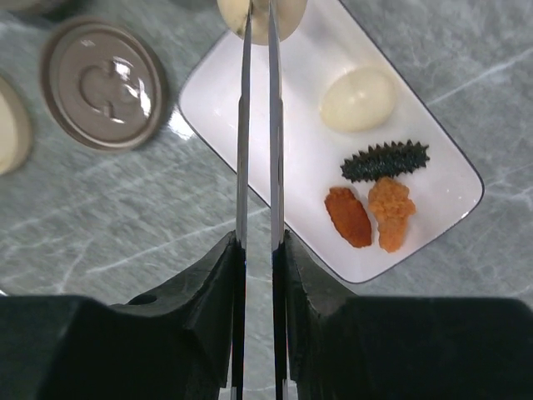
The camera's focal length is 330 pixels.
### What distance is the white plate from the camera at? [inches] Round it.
10 inches.

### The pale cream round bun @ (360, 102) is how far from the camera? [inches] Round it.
10 inches.

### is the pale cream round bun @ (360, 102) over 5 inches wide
Nope.

